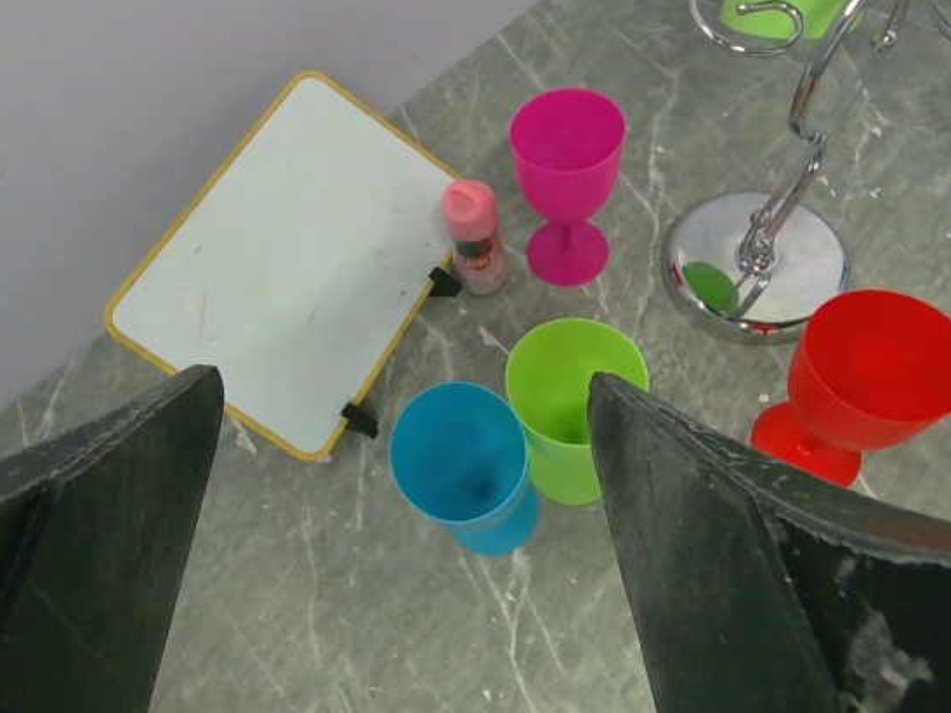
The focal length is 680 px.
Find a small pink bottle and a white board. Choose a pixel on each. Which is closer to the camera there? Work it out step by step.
Small pink bottle: at (467, 200), depth ≈ 52.4 cm
White board: at (285, 283), depth ≈ 57.8 cm
Compare the depths: 52.4 < 57.8
Answer: small pink bottle
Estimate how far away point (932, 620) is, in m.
0.052
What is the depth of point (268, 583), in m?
0.544
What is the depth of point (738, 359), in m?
0.554
